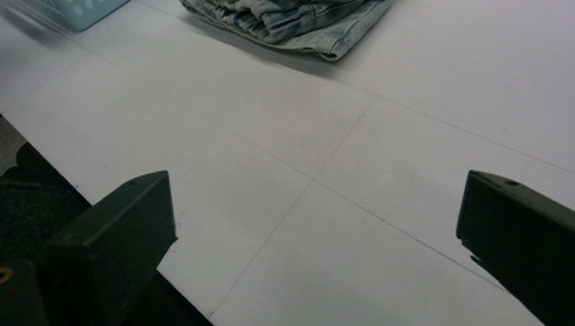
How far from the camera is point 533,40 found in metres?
0.25

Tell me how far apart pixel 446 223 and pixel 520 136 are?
0.09m

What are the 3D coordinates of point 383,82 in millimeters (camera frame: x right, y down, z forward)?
(81, -67, 247)

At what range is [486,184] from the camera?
79mm

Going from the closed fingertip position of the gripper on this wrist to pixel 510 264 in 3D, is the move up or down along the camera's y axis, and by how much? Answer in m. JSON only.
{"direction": "down", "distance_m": 0.019}

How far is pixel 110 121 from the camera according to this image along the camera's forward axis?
0.27 meters

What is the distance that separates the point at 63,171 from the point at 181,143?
0.10 meters

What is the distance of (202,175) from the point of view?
224 mm

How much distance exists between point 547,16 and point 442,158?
18.5cm

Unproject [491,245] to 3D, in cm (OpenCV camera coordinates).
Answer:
(5.5, 2.2, 7.9)

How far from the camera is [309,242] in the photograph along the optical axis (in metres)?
0.19

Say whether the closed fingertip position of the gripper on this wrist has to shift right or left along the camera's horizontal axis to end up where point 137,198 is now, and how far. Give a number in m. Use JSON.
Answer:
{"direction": "left", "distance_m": 0.048}

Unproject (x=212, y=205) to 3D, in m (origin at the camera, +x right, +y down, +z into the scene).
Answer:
(-0.053, 0.031, 0.209)

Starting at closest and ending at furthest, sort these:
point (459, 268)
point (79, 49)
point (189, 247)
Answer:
point (459, 268), point (189, 247), point (79, 49)

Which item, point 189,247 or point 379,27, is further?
point 379,27

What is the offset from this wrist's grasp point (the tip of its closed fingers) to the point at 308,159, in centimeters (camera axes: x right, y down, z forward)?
(0.7, -0.9, 10.6)

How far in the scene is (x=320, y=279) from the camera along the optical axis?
17.4cm

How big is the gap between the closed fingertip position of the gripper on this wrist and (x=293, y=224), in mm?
88

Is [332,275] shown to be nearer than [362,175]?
Yes

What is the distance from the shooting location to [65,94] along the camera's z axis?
29.7 cm

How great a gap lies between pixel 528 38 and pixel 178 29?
34.1cm

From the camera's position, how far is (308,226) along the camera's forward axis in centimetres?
19.2

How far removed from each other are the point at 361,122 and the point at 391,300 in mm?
126

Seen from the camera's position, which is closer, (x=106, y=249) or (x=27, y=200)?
(x=106, y=249)

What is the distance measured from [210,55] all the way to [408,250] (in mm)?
252

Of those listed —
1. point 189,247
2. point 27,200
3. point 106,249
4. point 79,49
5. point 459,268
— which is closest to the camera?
point 106,249

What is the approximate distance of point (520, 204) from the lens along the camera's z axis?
0.229 feet
